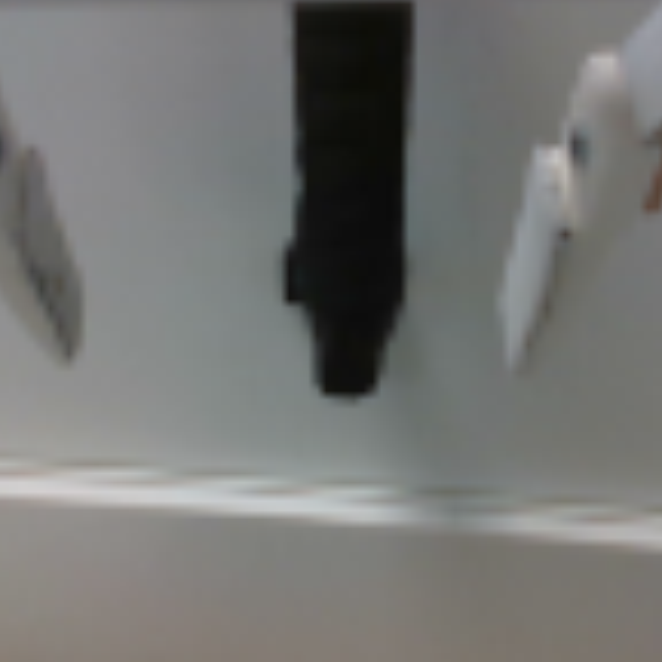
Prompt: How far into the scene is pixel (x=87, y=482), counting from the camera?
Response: 431 mm.

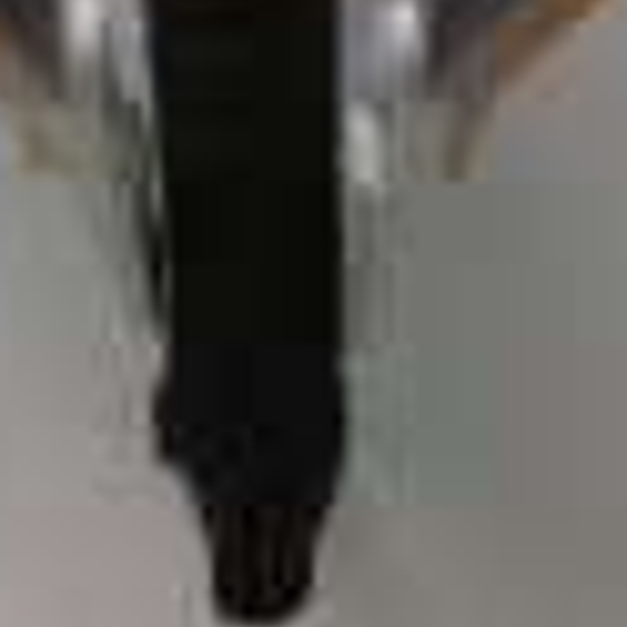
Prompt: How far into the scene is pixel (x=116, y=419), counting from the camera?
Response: 266 mm.

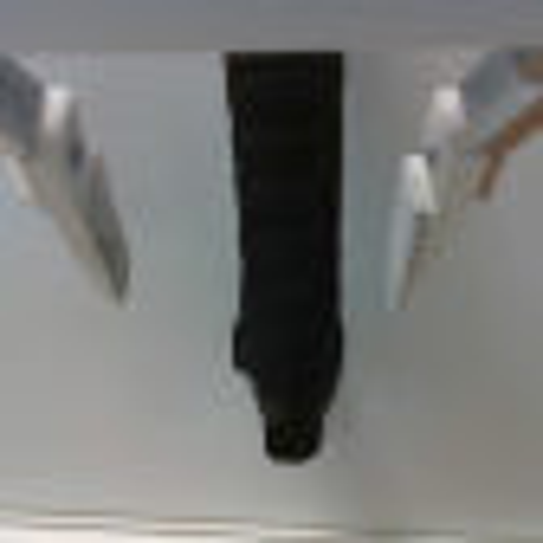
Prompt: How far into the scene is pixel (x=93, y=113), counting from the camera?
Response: 234 mm.

